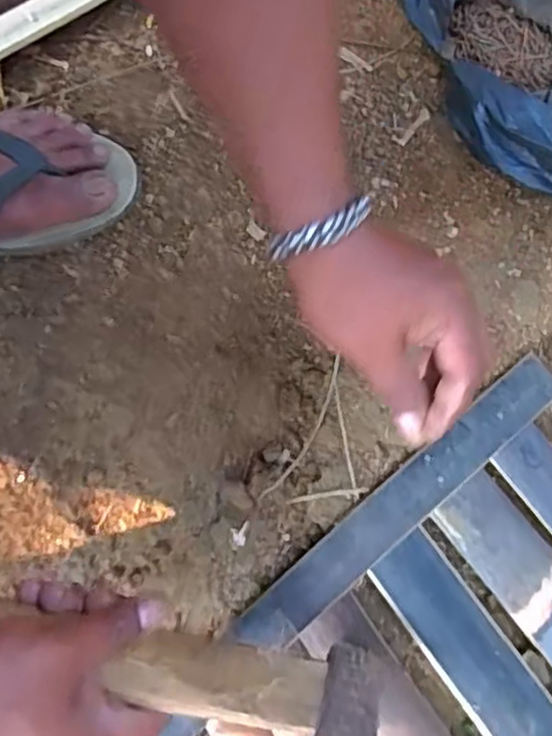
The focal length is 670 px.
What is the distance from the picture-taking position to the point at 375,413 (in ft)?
1.583

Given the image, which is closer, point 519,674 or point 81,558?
point 519,674

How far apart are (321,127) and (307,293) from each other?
8.5cm

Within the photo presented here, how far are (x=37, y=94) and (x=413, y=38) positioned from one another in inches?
12.60

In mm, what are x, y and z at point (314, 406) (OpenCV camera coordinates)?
(30, 22, 494)

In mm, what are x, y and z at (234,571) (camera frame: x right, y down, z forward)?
(-20, 122, 497)

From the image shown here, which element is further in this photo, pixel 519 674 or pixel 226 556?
pixel 226 556

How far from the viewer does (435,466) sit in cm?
45.5

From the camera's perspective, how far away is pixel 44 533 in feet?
1.739

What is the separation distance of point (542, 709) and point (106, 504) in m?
0.304

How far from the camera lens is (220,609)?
1.640 ft

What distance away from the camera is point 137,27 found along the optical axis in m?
0.566

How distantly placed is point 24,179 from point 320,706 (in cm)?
39.6

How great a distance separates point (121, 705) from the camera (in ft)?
1.387

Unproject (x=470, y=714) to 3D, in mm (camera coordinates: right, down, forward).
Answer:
(122, 199, 453)

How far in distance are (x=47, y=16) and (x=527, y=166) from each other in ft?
1.390

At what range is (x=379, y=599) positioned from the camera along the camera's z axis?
0.478 meters

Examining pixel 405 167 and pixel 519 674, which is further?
pixel 405 167

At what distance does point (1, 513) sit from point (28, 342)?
0.372 ft

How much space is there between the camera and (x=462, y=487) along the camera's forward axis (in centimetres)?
46.1

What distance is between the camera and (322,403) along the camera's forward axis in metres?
0.492
